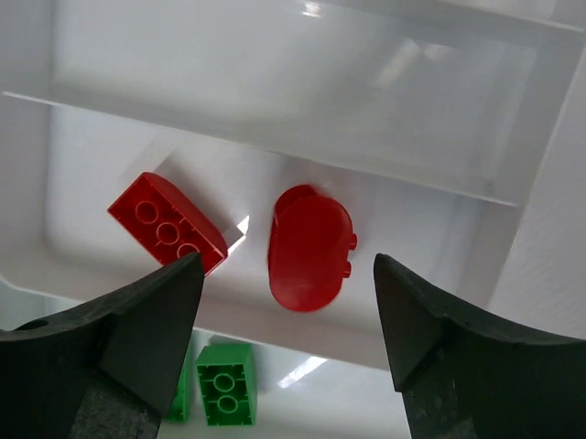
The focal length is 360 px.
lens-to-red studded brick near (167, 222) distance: 19.2 cm
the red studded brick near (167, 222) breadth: 3.5 cm
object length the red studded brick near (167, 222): 6.3 cm
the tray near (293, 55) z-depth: 19.1 cm
